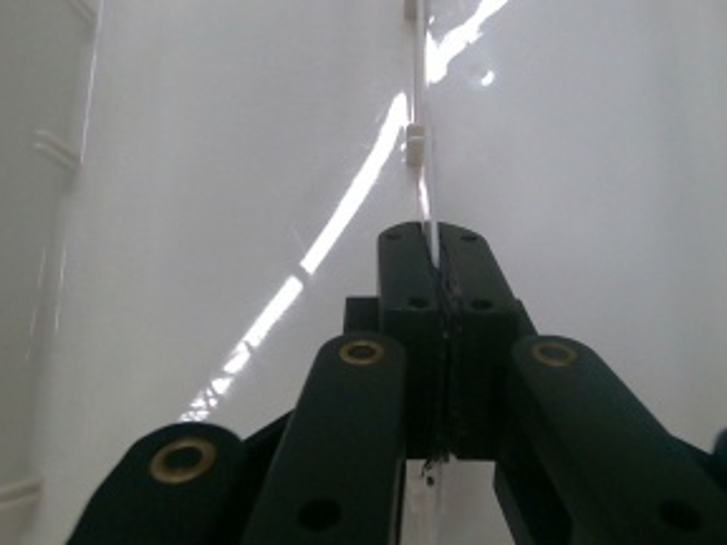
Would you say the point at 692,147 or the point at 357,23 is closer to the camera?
the point at 692,147

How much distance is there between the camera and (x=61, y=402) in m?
0.18

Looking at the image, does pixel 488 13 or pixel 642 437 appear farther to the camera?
pixel 488 13

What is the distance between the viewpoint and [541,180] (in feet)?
0.58

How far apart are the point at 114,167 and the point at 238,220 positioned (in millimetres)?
48

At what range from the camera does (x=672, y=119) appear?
175 millimetres

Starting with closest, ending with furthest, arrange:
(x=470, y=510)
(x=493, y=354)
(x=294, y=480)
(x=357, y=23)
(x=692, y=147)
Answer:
(x=294, y=480) < (x=493, y=354) < (x=470, y=510) < (x=692, y=147) < (x=357, y=23)

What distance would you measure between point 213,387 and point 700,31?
20.0cm

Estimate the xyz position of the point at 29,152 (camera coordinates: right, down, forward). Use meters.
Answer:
(-0.105, -0.038, 0.178)

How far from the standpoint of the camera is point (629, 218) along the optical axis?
171 mm

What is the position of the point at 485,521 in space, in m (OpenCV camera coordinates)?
(0.035, 0.070, 0.151)

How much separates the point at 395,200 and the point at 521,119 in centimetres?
5.0

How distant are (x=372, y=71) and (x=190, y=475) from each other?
0.16 metres

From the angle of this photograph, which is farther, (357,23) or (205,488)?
(357,23)

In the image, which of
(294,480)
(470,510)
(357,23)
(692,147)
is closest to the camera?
(294,480)

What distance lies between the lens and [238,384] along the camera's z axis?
174mm

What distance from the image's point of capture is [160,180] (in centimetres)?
19.0

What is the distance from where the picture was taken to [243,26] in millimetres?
198

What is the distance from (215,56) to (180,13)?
2.3 cm

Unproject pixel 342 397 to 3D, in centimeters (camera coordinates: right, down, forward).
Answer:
(-0.3, 1.6, 7.1)

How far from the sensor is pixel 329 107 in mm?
189

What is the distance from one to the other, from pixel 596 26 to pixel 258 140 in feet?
0.40

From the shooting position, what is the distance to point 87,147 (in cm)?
19.6
